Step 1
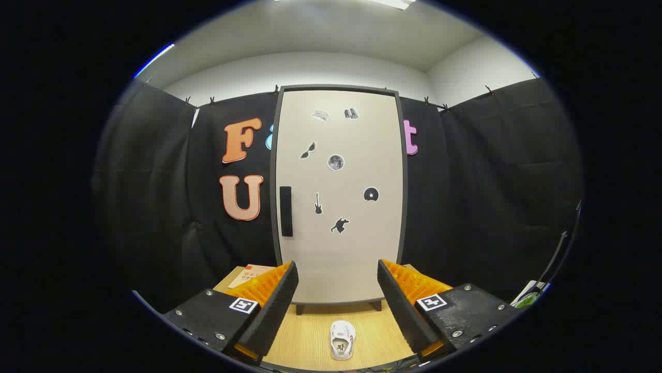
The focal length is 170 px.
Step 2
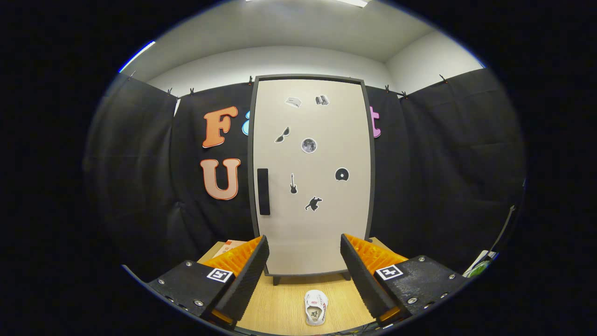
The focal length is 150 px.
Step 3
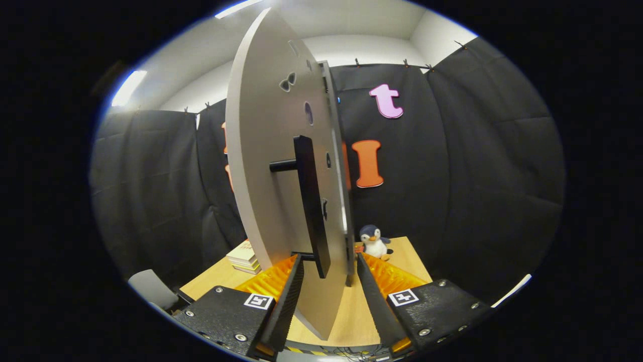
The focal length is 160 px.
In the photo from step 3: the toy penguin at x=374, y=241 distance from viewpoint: 676 mm.
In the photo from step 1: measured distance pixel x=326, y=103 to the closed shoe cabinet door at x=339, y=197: 283 mm.
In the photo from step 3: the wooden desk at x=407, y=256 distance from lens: 670 mm.
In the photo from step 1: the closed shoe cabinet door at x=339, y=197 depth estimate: 408 mm.
